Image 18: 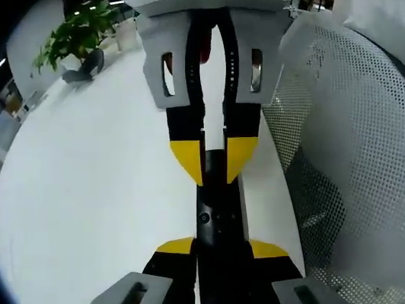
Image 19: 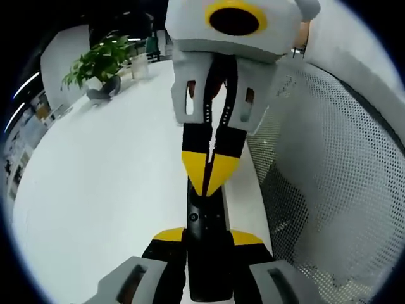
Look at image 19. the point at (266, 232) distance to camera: 12 cm.
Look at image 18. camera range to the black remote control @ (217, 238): 11 cm.
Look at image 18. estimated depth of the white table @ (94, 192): 17 cm.
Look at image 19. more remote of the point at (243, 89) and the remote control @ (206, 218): The remote control @ (206, 218).
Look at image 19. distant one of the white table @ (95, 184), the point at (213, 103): The point at (213, 103).
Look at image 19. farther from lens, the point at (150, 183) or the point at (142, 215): The point at (150, 183).
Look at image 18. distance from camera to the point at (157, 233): 14 cm.
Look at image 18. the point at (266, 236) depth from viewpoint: 12 cm.
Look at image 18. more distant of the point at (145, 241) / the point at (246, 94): The point at (145, 241).
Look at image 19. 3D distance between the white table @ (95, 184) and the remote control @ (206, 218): 19 cm.
